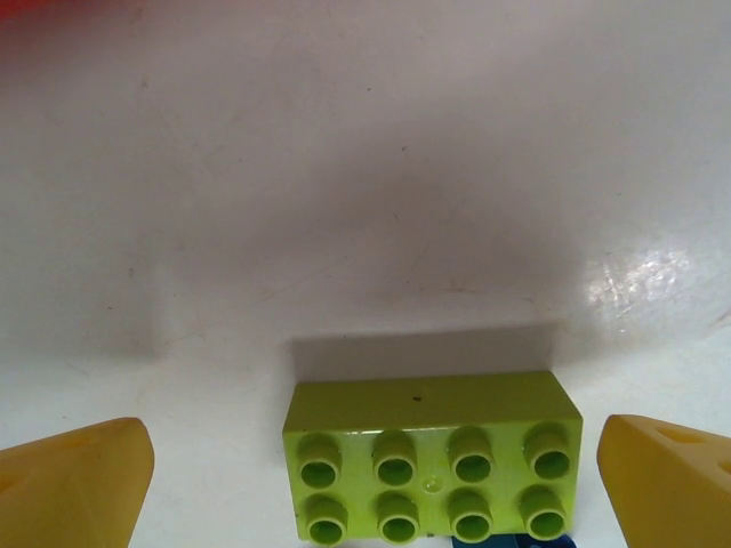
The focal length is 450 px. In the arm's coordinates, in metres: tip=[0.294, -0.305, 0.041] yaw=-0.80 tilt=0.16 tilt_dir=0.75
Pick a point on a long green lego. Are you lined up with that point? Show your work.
Long green lego: pixel (400, 461)
Spot straight below the gripper: (373, 438)
Gap right in the image ≈ 0.006 m
Gap up in the image ≈ -0.006 m
Image right, in the arm's axes = (cos(yaw), sin(yaw)) = (cos(-0.80), sin(-0.80)) = (0.697, -0.717)
Image up, in the arm's axes = (-sin(yaw), cos(yaw)) = (0.717, 0.697)
Move = gap right * image right + gap up * image up = 0.006 * (0.697, -0.717) + (-0.006) * (0.717, 0.697) = (0.000, -0.008) m
New position = tip + move = (0.294, -0.305) + (0.000, -0.008) = (0.294, -0.313) m
Length of the move = sqrt(0.000^2 + (-0.008)^2) = 0.008 m
Lined up (within 0.02 m)? 0.008 < 0.02, so yes
